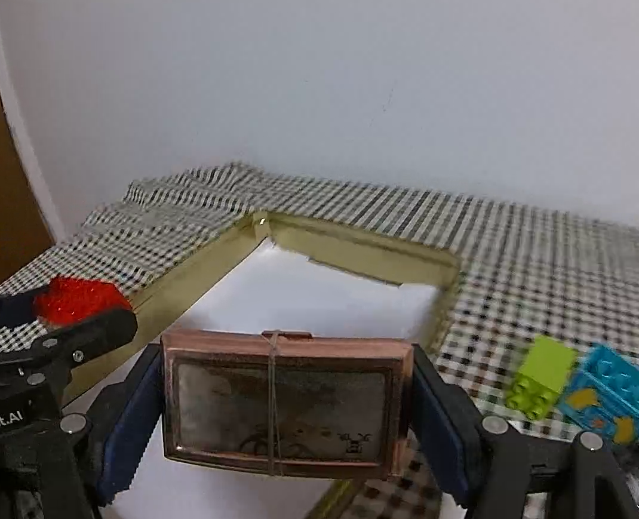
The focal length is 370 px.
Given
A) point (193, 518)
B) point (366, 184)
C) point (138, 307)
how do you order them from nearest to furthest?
point (193, 518), point (138, 307), point (366, 184)

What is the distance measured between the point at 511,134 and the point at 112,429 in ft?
1.363

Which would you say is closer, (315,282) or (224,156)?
(315,282)

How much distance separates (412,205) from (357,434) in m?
0.355

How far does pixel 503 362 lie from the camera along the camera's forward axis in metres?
0.223

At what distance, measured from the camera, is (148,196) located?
1.757ft

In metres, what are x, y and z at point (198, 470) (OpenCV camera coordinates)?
(-0.065, 0.121, 0.176)

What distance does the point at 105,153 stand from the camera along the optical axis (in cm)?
68.1

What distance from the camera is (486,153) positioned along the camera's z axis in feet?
1.224

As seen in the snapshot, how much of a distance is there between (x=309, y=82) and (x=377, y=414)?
1.383 feet

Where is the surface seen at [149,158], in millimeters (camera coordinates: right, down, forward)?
(-322, -194, 630)

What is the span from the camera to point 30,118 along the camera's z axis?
0.752m

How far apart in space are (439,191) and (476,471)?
40.7 centimetres

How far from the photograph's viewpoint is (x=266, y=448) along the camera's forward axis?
0.309 ft

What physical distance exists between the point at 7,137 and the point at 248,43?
3.017 feet

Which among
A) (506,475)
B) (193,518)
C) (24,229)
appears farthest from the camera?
(24,229)

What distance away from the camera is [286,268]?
327mm

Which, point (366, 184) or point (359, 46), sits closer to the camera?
point (359, 46)

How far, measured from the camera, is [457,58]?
1.074 ft

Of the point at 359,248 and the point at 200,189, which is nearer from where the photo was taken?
the point at 359,248

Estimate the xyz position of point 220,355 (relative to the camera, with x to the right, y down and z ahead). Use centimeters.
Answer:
(-2.7, 2.6, 9.6)

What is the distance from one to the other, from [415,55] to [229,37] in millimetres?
256

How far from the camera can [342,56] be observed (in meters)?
0.385
